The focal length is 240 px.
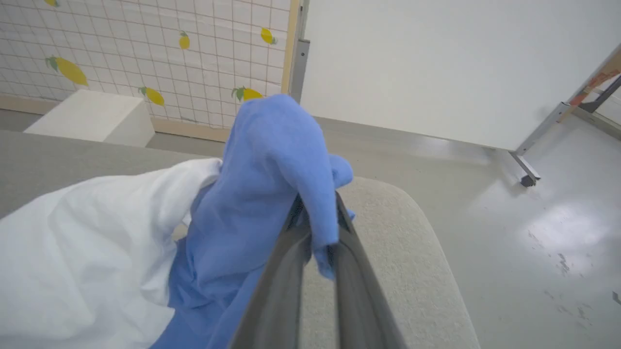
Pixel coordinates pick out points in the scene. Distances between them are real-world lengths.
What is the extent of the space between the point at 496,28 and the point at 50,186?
116.7 centimetres

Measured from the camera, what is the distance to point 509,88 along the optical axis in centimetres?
91.1

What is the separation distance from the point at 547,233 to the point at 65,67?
1.80 metres

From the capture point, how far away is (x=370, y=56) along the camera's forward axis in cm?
83.4

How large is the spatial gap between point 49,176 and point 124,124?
0.50 metres

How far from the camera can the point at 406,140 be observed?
1.19m

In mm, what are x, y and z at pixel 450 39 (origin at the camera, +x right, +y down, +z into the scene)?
(480, -454, 793)

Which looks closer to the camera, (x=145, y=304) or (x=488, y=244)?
(x=145, y=304)

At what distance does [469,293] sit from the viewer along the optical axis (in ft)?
2.22

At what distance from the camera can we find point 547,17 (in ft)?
2.40

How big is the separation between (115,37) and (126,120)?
9.08 inches

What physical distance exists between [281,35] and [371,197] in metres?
0.51

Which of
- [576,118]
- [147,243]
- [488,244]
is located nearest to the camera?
[147,243]

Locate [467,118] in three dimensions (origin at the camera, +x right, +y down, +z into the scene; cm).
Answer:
(68.3, -23.7, 101.3)

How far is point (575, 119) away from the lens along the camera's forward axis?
1.84m

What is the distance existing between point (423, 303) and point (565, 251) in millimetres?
1007

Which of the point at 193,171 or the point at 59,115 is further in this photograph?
the point at 59,115

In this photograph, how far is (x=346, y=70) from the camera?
0.87 m

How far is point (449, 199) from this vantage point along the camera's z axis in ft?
3.09

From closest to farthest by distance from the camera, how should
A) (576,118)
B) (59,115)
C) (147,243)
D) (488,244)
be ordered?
(147,243), (59,115), (488,244), (576,118)

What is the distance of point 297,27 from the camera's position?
63.7 centimetres

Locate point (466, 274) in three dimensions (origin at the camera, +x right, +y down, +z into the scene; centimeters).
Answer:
(48.6, 31.3, 72.1)
